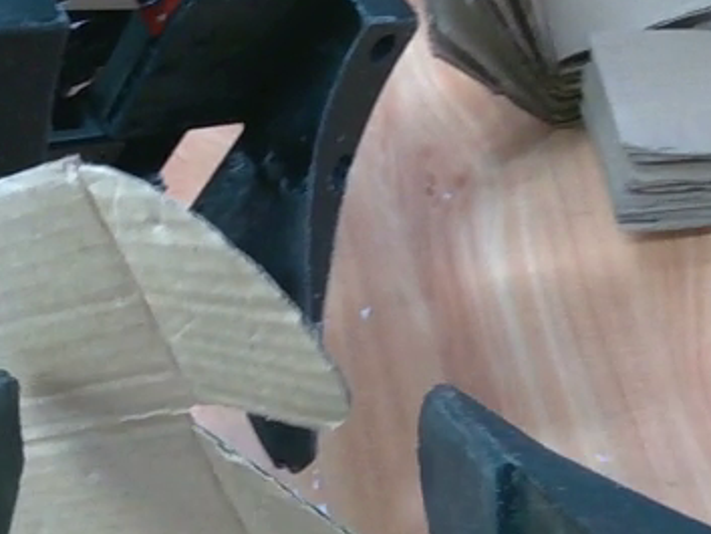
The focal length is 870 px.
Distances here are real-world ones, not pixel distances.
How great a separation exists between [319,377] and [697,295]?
172mm

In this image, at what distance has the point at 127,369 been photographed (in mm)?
140

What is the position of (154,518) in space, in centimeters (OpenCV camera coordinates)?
(-3.7, 4.6, 15.4)

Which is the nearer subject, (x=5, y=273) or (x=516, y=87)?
(x=5, y=273)

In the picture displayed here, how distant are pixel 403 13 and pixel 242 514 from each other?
0.116 m

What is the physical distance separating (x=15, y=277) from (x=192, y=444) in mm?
41

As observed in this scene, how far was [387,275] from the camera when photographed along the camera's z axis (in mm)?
303

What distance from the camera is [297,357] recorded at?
0.132m

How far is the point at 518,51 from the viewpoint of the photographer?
0.926ft

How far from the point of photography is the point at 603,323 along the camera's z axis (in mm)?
273

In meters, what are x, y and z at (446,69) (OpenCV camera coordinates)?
(0.033, -0.075, 0.339)

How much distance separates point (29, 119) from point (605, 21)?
8.02 inches

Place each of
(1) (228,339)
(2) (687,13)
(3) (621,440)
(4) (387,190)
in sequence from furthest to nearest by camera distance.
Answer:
(4) (387,190) → (2) (687,13) → (3) (621,440) → (1) (228,339)

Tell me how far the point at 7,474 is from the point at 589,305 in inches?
7.59

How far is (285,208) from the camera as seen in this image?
0.213 meters

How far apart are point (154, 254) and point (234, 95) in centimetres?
8.7

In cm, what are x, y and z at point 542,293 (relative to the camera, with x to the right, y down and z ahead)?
(5.8, 0.9, 28.3)

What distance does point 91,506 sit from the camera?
154 mm

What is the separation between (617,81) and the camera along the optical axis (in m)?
0.260

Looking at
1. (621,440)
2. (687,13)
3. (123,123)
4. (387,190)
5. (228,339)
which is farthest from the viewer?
(387,190)

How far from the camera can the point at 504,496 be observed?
0.102 m

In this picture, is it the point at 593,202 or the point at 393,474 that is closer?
the point at 393,474

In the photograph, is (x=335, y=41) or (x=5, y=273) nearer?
(x=5, y=273)
